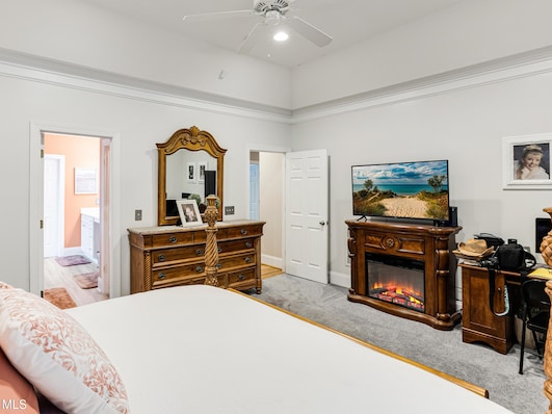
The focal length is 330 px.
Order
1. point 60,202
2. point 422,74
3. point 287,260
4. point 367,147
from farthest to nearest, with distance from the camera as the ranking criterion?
1. point 60,202
2. point 287,260
3. point 367,147
4. point 422,74

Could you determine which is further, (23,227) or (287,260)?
(287,260)

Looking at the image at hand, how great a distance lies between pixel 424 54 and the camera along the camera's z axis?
3.78 m

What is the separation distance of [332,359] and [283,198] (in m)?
4.34

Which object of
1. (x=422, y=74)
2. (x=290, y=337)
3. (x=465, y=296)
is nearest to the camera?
(x=290, y=337)

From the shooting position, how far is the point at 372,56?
13.9ft

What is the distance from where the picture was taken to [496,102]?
350 centimetres

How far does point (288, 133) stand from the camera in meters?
5.66

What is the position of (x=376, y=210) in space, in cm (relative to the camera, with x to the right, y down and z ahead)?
(127, 4, 421)

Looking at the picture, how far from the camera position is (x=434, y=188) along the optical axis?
3687 millimetres

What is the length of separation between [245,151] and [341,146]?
144cm

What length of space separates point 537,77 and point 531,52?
9.9 inches

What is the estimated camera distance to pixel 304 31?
119 inches

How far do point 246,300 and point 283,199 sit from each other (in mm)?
3592

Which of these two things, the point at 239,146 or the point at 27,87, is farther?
the point at 239,146

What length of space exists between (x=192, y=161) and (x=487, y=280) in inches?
139

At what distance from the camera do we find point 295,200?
5.37 meters

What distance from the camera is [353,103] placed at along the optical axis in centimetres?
474

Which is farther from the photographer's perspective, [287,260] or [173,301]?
[287,260]

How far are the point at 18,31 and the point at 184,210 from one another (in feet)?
7.91

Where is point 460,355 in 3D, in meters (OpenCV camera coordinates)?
(1.58, 1.27, 2.90)

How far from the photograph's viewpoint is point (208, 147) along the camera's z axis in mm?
4490

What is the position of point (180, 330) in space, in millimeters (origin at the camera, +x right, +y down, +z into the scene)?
(-461, 591, 1573)
